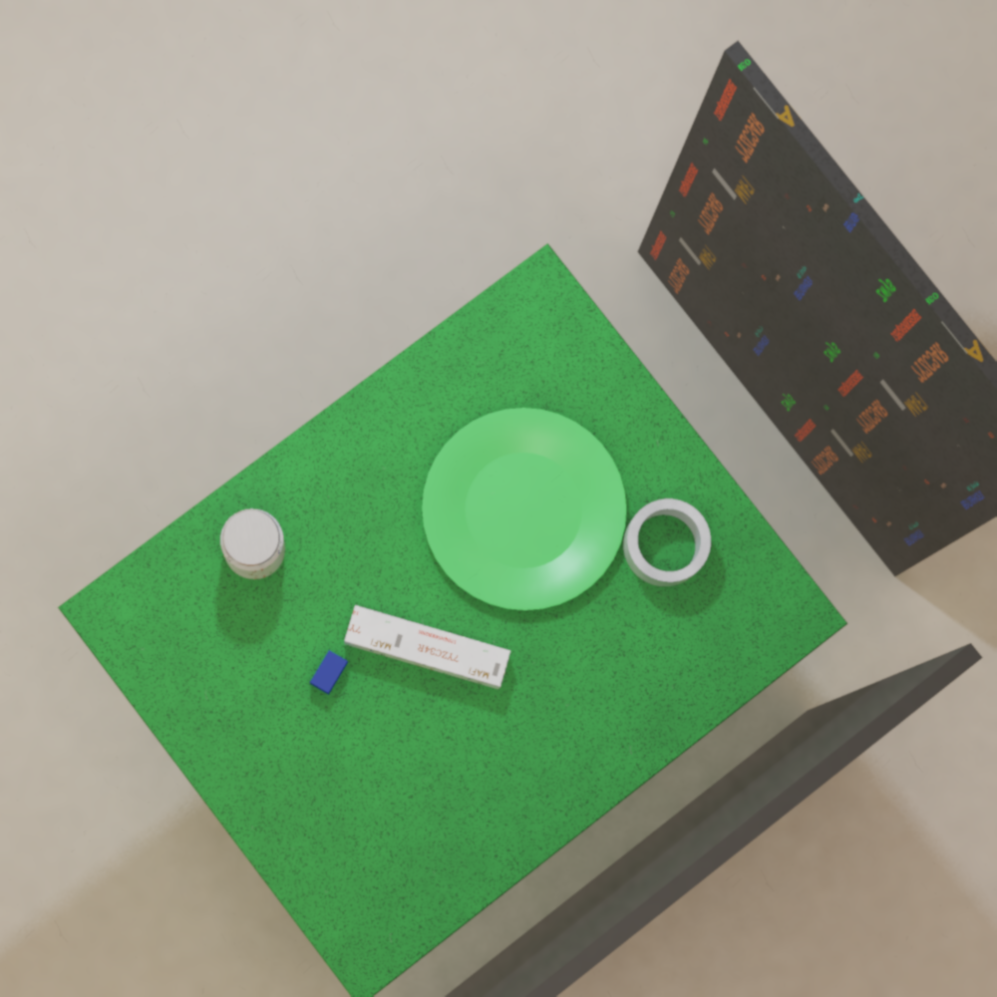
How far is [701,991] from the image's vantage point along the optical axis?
142.24 inches

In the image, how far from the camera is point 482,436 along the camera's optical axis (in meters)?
3.066

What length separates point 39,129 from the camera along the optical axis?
3.754 metres

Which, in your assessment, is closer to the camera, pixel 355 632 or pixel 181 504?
pixel 355 632

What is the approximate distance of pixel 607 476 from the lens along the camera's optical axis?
3065 millimetres

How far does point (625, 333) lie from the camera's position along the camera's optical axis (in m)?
3.754

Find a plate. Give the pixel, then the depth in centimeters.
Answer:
[523,508], 306.5 centimeters

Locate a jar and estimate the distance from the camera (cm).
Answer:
[252,543], 294.0 cm

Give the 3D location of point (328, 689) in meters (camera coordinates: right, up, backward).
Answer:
(-0.200, -0.225, -2.998)

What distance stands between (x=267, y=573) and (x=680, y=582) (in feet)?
1.619

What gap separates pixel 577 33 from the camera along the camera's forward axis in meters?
3.821

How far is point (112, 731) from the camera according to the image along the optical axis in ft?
11.891

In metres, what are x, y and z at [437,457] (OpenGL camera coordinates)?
(-0.074, 0.050, -3.054)

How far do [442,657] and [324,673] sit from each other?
0.459 feet

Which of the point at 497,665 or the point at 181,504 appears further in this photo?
the point at 181,504

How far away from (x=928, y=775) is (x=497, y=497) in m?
0.962

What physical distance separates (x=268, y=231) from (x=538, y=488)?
86.9 centimetres

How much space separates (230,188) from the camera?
375.6 cm
